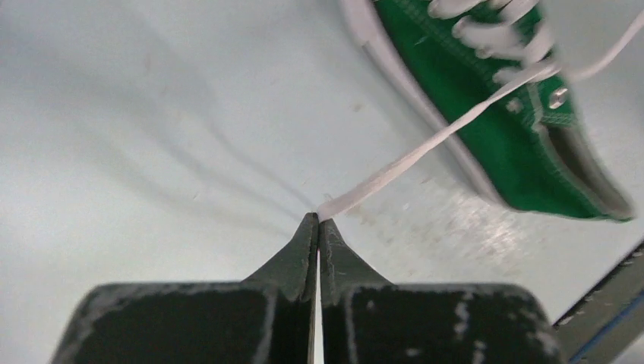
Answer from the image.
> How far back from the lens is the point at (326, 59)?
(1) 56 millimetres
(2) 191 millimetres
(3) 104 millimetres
(2)
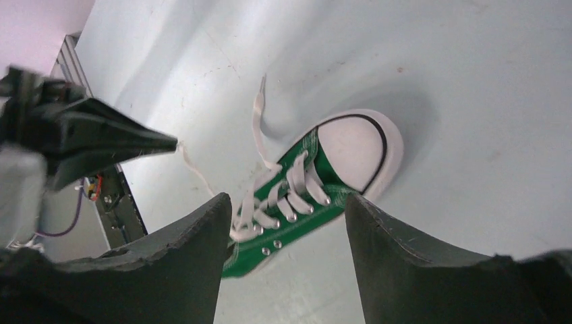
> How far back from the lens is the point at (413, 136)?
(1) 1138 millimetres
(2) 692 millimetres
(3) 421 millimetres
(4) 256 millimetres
(4)
